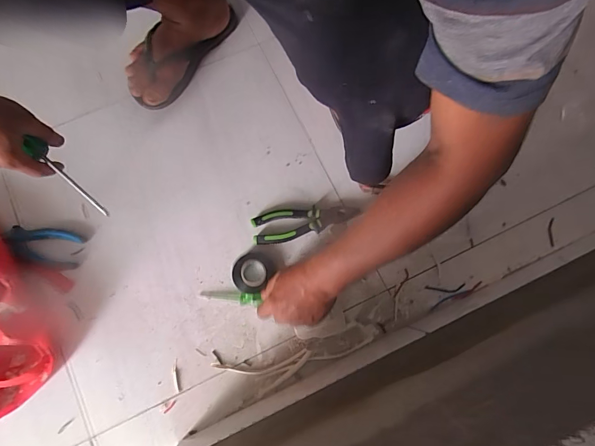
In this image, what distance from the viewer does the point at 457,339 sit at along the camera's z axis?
15.77 inches

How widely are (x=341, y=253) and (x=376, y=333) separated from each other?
8.41 inches

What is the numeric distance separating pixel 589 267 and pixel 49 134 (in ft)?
2.30

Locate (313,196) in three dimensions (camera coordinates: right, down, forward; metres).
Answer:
(0.027, -0.045, 0.611)

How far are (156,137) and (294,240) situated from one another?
0.31 meters

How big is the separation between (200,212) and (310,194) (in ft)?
0.62

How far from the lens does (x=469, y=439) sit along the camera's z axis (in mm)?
216

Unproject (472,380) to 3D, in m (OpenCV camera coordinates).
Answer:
(0.144, 0.130, 0.297)

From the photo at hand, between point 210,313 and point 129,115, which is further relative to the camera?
point 129,115

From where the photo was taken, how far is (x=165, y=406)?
0.54 metres

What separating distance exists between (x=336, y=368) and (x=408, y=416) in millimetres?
278

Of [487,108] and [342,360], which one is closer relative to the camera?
[487,108]

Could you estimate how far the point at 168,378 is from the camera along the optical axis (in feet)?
1.81

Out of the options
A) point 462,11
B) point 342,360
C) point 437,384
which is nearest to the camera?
point 462,11

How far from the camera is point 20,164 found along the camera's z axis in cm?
44.3

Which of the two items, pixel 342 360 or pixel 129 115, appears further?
pixel 129 115

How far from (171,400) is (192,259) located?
215 mm

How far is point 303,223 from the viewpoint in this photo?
58.9cm

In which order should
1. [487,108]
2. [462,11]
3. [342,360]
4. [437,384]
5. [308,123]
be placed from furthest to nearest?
1. [308,123]
2. [342,360]
3. [437,384]
4. [487,108]
5. [462,11]

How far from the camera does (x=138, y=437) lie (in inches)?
20.84

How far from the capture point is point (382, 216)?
36.8 centimetres

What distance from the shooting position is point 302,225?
589 mm

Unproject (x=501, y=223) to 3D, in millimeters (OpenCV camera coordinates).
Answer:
(347, 1, 611)
